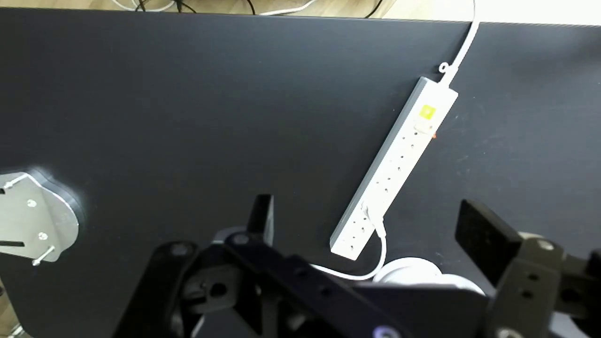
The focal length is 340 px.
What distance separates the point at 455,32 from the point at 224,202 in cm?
45.3

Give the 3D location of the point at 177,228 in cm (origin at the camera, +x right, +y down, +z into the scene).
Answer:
(-23.3, 10.9, 64.3)

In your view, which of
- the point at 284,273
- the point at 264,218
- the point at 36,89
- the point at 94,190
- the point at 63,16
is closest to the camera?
the point at 284,273

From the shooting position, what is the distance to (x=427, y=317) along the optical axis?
86 mm

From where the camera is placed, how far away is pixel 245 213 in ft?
2.049

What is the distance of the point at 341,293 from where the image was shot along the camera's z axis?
3.33 inches

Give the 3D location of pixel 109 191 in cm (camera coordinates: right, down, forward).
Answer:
(-34.2, 3.7, 61.2)

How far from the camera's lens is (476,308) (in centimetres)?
8.9

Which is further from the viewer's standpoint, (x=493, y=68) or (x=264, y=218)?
(x=493, y=68)

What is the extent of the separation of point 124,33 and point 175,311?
1.730 feet

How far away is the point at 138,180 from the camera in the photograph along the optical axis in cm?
60.1

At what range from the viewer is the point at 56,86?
1.753 ft

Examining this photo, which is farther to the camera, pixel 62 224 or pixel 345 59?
pixel 62 224

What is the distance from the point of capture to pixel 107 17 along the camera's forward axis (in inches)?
19.35

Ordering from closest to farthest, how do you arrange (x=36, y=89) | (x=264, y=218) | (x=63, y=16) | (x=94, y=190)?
(x=264, y=218) < (x=63, y=16) < (x=36, y=89) < (x=94, y=190)

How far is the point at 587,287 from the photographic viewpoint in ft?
0.363

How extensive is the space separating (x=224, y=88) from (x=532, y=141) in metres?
0.494

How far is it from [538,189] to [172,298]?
2.171 feet

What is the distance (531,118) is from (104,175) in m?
0.706

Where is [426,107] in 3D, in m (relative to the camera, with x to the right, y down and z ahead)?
(0.181, -0.092, 0.501)

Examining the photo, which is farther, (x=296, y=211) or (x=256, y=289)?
(x=296, y=211)

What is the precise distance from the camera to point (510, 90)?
51.8 centimetres

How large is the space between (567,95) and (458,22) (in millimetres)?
207
